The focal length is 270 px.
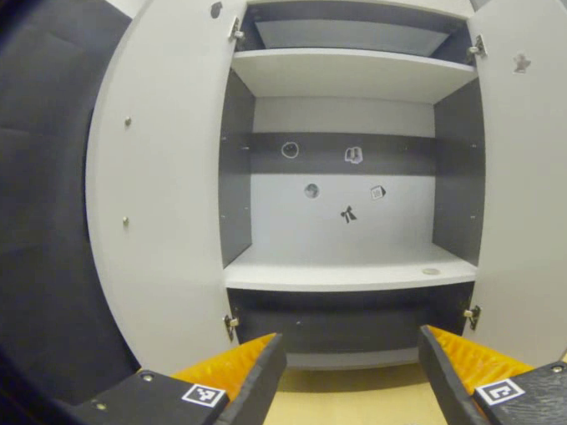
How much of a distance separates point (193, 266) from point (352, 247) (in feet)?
1.475

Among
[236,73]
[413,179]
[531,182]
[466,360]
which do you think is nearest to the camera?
[466,360]

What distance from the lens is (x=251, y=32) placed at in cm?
49.4

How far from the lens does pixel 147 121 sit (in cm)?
23.8

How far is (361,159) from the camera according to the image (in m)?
0.674

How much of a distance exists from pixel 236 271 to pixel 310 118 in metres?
0.481

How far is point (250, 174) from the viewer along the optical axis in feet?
2.368

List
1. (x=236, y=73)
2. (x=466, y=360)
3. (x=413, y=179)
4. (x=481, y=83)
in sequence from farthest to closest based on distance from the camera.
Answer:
(x=413, y=179)
(x=236, y=73)
(x=481, y=83)
(x=466, y=360)

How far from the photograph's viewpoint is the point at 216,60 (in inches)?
14.19

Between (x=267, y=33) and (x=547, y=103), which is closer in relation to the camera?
(x=547, y=103)

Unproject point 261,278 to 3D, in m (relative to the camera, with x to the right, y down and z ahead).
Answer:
(-0.043, 0.135, 0.473)

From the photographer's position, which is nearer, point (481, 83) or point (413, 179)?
point (481, 83)

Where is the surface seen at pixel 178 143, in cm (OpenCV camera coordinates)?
(-13.6, -9.4, 30.7)

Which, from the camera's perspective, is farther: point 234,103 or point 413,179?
point 413,179

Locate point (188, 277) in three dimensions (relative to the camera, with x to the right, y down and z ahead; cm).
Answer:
(-13.3, 9.9, 33.8)

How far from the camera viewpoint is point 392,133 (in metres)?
0.649

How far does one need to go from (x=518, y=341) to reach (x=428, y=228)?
47.0cm

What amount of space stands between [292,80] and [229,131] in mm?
205

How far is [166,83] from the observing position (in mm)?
253

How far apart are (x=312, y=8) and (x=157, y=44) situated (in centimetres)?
41.3

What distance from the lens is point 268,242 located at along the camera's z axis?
0.749 meters

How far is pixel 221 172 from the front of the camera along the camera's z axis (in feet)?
1.708

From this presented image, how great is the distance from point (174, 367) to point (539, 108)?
0.616 meters
